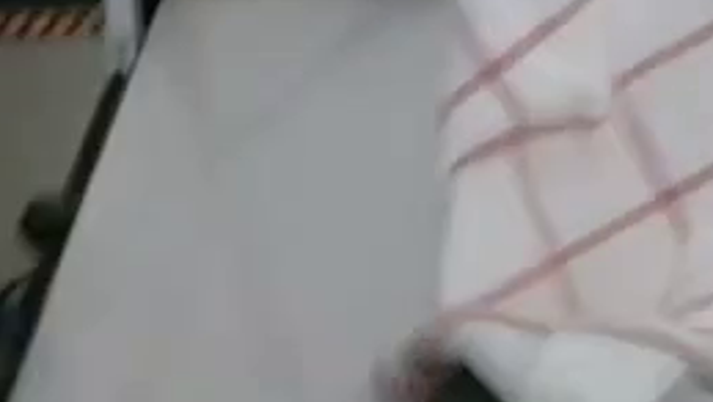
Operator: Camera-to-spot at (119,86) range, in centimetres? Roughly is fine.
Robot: 72 centimetres
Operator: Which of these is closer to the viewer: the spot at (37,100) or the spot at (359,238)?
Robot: The spot at (359,238)
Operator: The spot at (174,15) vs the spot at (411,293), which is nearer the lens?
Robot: The spot at (411,293)
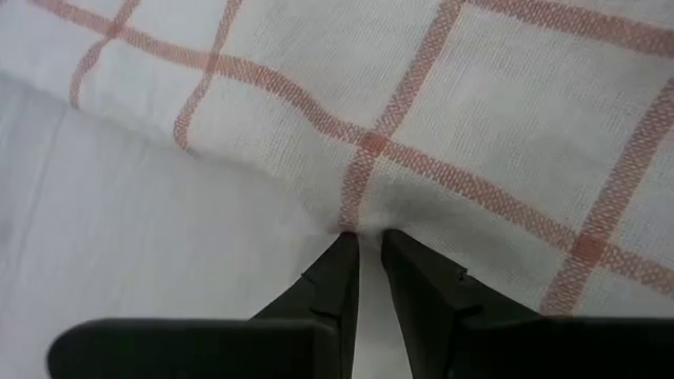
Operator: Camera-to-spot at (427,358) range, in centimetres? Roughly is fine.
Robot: 7 centimetres
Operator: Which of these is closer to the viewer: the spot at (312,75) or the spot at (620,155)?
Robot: The spot at (620,155)
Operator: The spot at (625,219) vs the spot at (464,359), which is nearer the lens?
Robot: The spot at (464,359)
